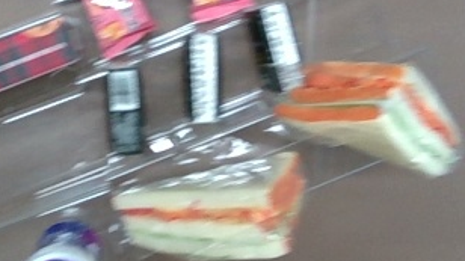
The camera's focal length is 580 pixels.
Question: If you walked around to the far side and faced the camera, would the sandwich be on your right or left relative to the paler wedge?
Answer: Left

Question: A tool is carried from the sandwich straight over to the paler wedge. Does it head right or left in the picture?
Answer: Left

